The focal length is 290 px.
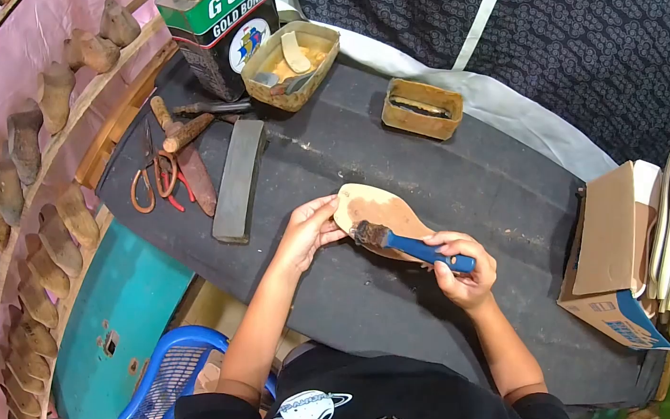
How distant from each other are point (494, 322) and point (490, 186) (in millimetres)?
261

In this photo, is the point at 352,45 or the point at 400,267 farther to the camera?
the point at 352,45

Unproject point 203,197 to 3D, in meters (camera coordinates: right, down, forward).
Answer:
(-0.211, -0.018, 0.437)

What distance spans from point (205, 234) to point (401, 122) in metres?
0.362

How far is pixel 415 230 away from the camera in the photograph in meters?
0.391

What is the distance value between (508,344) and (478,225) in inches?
8.88

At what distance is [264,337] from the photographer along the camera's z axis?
1.140 feet

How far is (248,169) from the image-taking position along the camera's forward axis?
0.430m

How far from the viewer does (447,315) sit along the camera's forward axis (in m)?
0.397

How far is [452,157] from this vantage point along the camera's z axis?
0.481 metres

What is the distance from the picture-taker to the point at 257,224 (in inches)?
17.34

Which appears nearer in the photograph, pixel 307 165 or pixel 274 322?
pixel 274 322

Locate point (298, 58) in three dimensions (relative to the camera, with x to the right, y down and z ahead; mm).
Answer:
(-74, -293, 514)

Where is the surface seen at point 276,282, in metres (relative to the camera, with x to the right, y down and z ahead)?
(-0.074, 0.091, 0.358)

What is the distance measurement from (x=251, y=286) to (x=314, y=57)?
43.8 centimetres

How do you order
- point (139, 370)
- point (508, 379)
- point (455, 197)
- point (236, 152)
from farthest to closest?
point (139, 370) > point (455, 197) > point (236, 152) > point (508, 379)

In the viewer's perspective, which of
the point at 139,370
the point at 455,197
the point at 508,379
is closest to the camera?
the point at 508,379

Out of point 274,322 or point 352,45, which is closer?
point 274,322

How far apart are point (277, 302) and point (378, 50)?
0.602 metres

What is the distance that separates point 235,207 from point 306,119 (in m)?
0.218

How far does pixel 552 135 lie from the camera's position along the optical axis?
639mm

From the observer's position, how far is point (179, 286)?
0.653 m

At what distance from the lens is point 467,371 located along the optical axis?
0.362m
